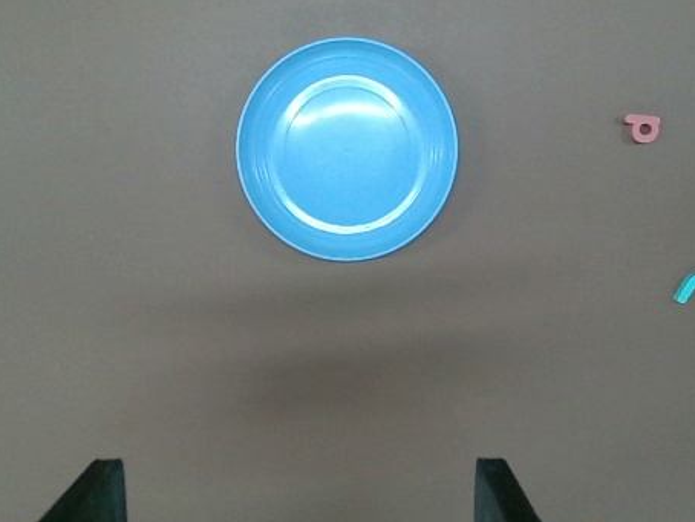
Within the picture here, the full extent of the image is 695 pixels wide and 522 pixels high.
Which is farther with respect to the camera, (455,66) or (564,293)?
(564,293)

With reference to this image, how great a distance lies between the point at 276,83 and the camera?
52.2 centimetres

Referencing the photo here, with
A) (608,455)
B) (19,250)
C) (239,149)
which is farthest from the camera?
(608,455)

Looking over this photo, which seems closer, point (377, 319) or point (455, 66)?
point (455, 66)

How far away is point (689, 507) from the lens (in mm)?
613

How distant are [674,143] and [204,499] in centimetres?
57.6

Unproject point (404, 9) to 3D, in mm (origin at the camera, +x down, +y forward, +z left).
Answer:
(-226, 528, -51)

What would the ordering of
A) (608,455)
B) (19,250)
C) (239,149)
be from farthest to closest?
(608,455)
(19,250)
(239,149)

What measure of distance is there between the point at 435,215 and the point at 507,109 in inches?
4.70

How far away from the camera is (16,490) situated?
604 mm

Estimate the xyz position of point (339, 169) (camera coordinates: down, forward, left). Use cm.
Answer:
(-8.5, 54.7, 0.8)

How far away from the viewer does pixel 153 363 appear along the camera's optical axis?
58.2cm

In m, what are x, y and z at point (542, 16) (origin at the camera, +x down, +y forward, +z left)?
(-0.221, 0.530, -0.176)

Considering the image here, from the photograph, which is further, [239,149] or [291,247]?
[291,247]

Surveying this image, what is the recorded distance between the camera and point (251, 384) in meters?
0.59

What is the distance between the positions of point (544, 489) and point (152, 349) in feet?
1.37

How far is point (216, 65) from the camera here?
53.4 centimetres

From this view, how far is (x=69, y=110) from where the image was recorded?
539 mm

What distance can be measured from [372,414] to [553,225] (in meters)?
0.25

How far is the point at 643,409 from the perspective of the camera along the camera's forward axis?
0.59 metres

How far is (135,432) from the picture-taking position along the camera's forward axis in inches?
23.39

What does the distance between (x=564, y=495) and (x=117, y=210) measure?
1.726ft

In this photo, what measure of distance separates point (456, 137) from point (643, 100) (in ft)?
0.60
